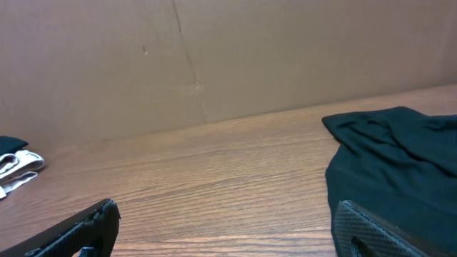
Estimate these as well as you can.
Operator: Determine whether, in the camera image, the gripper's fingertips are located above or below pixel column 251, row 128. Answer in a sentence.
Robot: The gripper's fingertips appear below pixel column 251, row 128 in the camera image.
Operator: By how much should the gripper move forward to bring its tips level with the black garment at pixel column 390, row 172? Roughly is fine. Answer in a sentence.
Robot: Moving straight along its axis, the tool tip reaches the level of the black garment at pixel column 390, row 172 after 0.21 m.
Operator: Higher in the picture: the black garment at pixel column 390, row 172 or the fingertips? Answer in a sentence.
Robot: The black garment at pixel column 390, row 172 is higher in the picture.
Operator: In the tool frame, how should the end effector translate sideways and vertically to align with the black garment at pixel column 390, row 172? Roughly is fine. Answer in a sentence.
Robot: It's 0.24 m to the right and 0.13 m down in the gripper's frame.
